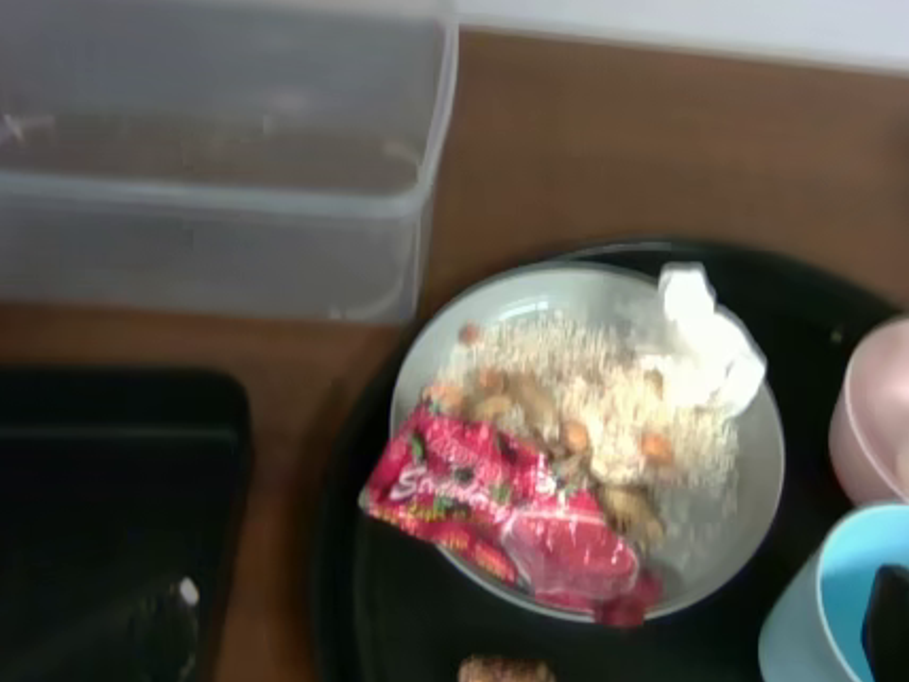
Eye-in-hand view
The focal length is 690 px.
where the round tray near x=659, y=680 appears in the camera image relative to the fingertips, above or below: below
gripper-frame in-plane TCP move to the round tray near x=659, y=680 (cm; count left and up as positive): (-5, -17)
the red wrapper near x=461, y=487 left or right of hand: left
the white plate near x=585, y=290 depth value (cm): 38
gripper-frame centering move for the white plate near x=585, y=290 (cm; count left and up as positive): (-3, -6)
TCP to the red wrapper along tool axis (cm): 17
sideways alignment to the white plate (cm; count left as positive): -3
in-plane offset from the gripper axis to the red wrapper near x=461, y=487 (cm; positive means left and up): (3, -10)
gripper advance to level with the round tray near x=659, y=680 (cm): 13
